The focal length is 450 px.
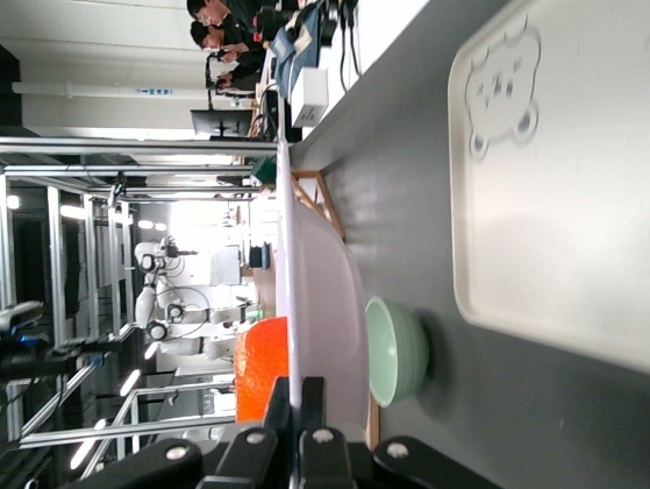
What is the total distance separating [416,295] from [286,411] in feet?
1.54

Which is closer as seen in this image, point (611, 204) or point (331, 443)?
point (331, 443)

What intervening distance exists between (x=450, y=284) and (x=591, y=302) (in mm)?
200

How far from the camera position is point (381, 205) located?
0.71m

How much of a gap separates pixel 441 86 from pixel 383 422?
1.678 feet

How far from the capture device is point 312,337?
174mm

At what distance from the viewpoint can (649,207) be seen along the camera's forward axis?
0.26m

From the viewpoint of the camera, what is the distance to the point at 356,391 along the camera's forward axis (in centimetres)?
18.2

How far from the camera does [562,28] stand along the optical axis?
32.4cm

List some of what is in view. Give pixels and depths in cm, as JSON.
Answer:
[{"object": "orange", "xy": [262, 366], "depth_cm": 20.4}, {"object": "plate", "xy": [329, 296], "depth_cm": 18.4}]

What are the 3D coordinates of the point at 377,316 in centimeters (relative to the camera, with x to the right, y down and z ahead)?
(7.0, 9.6, 60.5)

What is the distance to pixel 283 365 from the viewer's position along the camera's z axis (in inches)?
7.97

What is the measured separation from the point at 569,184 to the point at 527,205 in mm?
47

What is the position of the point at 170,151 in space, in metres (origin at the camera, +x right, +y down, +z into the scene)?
(-0.475, -0.283, 1.379)

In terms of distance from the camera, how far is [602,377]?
0.30m

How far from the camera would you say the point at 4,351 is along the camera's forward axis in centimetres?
71.3

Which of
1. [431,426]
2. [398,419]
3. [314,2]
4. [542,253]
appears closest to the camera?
[542,253]

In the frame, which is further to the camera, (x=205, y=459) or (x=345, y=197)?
(x=345, y=197)
